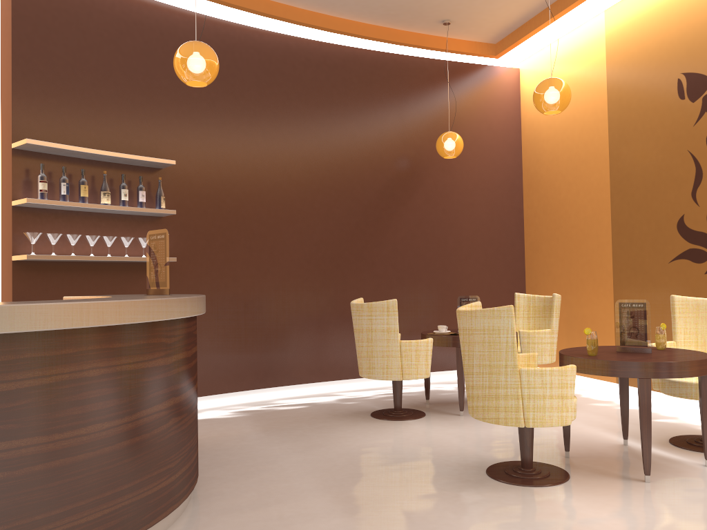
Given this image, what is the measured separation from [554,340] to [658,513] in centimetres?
297

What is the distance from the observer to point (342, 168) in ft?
22.1

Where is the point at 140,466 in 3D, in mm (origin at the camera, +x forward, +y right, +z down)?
(2653, -923, 872)

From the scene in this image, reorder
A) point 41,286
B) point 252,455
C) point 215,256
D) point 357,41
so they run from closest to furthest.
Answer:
point 252,455, point 41,286, point 215,256, point 357,41

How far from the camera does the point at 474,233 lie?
738 cm

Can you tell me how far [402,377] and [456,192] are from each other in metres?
3.02

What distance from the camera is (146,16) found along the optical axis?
5590mm

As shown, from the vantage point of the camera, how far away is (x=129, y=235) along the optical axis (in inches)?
213

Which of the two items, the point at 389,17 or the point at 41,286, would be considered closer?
the point at 41,286

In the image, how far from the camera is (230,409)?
5685 millimetres

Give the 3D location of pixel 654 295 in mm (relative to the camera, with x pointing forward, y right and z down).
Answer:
(5643, 2771, 277)

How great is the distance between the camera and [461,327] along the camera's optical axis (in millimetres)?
3600

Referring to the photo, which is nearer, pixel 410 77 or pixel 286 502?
pixel 286 502

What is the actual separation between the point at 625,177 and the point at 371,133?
271 cm

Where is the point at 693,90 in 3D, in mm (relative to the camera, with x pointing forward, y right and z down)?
(5214, 2896, -1491)

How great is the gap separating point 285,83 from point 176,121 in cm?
131

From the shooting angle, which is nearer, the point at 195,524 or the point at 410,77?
the point at 195,524

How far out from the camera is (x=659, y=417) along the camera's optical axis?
5.04 meters

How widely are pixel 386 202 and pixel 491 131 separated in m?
1.69

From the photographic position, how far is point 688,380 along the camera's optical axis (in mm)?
4055

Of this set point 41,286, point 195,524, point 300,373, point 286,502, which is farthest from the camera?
point 300,373

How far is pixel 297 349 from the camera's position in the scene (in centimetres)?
642

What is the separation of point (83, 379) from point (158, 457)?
0.60m
